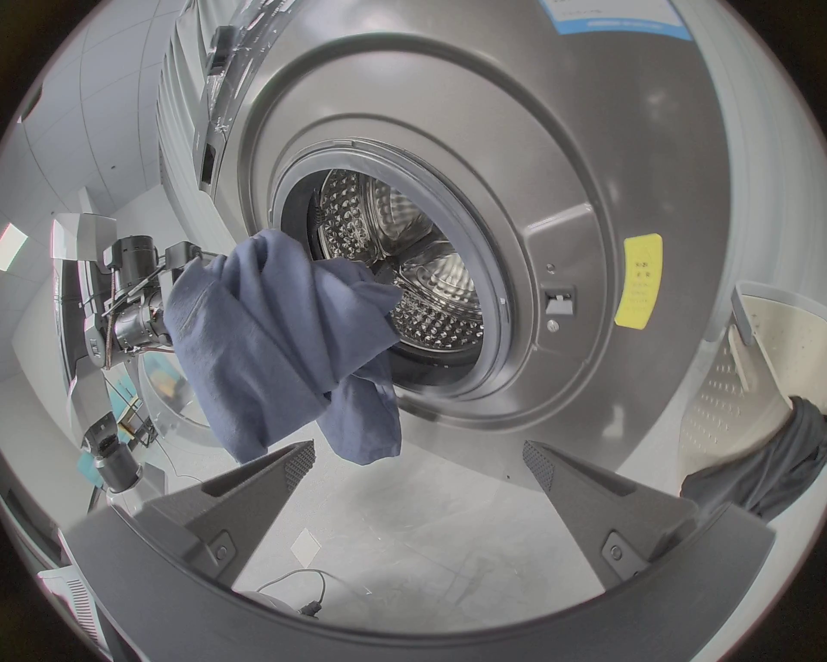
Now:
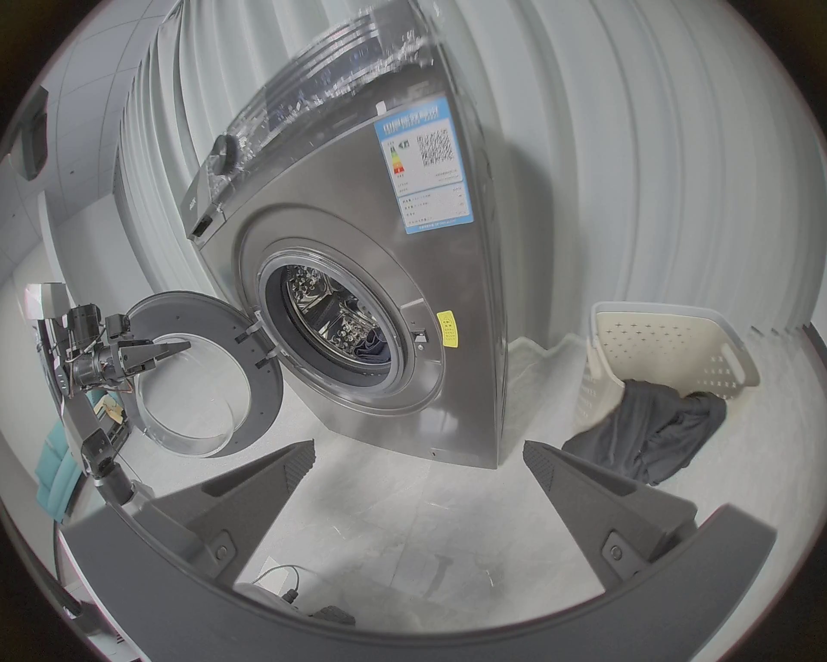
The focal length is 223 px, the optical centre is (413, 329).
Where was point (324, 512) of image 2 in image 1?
[359, 525]
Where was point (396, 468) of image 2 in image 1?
[453, 484]
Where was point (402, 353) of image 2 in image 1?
[509, 334]
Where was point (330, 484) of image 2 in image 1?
[370, 491]
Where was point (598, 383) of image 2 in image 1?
[749, 398]
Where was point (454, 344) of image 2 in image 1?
[639, 321]
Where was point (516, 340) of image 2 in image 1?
hidden
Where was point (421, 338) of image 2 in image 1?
[561, 305]
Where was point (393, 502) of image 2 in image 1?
[445, 528]
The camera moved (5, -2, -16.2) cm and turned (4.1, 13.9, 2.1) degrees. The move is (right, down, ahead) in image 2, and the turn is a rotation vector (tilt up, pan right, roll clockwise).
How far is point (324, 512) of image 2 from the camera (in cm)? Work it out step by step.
In image 1: (359, 525)
Lens distortion: too large to triangulate
Depth ~ 52.2 cm
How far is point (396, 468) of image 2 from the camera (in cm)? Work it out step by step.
In image 1: (453, 484)
Lens distortion: too large to triangulate
Depth ~ 60.3 cm
